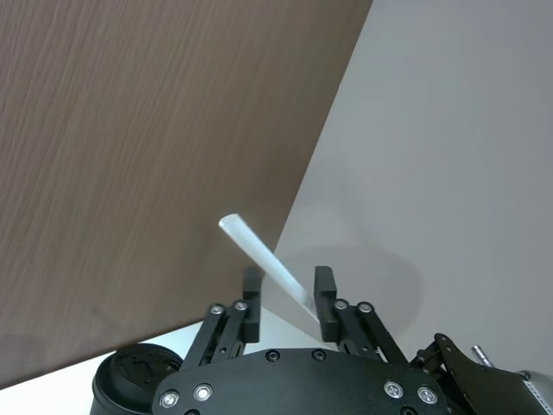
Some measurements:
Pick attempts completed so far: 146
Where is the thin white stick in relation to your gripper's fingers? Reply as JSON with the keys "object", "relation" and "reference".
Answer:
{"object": "thin white stick", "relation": "between", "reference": "gripper fingers"}
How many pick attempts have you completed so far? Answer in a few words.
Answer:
146 pick attempts
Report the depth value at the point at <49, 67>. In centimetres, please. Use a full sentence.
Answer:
From where the picture was taken, the point at <49, 67> is about 28.5 cm away.
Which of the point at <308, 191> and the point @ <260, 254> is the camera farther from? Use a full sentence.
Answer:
Between the point at <308, 191> and the point @ <260, 254>, the one lying at greater depth is the point at <308, 191>.
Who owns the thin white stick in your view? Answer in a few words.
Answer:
Can't tell from the photo.
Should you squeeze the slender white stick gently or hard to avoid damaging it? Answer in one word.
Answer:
Gently
